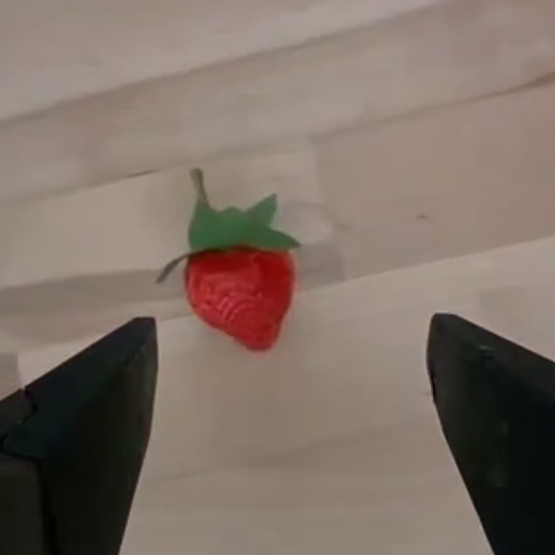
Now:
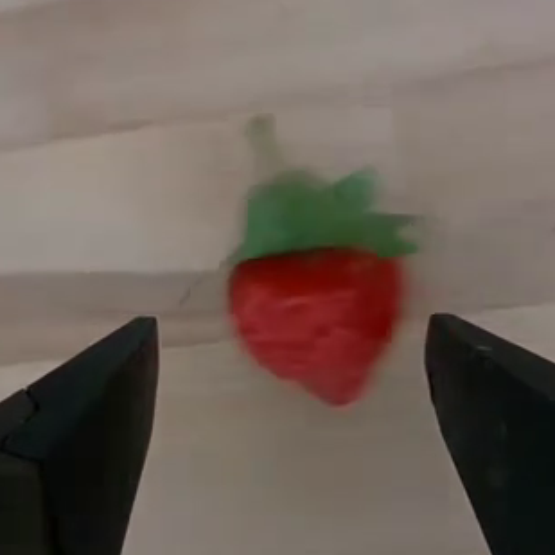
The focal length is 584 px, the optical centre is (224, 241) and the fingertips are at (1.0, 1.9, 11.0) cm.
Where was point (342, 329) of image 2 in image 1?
[257, 300]
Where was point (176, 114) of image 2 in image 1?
[167, 164]
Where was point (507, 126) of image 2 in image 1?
[382, 156]
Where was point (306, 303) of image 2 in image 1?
[231, 283]
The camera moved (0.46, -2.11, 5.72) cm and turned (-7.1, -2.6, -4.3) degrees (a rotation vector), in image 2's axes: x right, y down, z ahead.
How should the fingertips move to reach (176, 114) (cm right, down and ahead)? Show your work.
In image 1: (167, 164)
Lens distortion: small
With the camera's turn undone = (167, 164) rotated by (7.1, 2.6, 4.3) degrees = (201, 86)
Disparity in y = 86 - 114 = -28 px
Pixels from centre = 86 - 241 = -155 px
Depth = (focal length * move down - pixels from centre * move ahead) / disparity = (584 * (-2.11) - (-155) * 5.72) / (-28) = (-1232.24 - (-886.6)) / (-28) = -345.64 / (-28) = 12.3 cm
Right of the camera = (x - centre x) * depth / focal length = (176 - 224) * 12.3 / 584 = -1.0 cm
Down from the camera = (y - centre y) * depth / focal length = (114 - 241) * 12.3 / 584 = -2.7 cm
Offset = (right, down, depth) - fingertips = (-1.0, -2.7, 12.3) - (1.0, 1.9, 11.0) = (-2.0, -4.6, 1.3) cm
Between the fingers? no
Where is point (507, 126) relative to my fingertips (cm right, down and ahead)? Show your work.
In image 1: (382, 156)
Lens distortion: small
With the camera's turn undone = (382, 156) rotated by (7.1, 2.6, 4.3) degrees = (424, 92)
Disparity in x = 424 - 507 = -83 px
Pixels from centre = 424 - 224 = 200 px
Depth = (focal length * move right - pixels from centre * move ahead) / disparity = (584 * 0.46 - 200 * 5.72) / (-83) = (268.64 - 1144) / (-83) = -875.36 / (-83) = 10.5 cm
Right of the camera = (x - centre x) * depth / focal length = (507 - 224) * 10.5 / 584 = 5.1 cm
Down from the camera = (y - centre y) * depth / focal length = (126 - 241) * 10.5 / 584 = -2.1 cm
Offset = (right, down, depth) - fingertips = (5.1, -2.1, 10.5) - (1.0, 1.9, 11.0) = (4.1, -4.0, -0.5) cm
Between the fingers? no
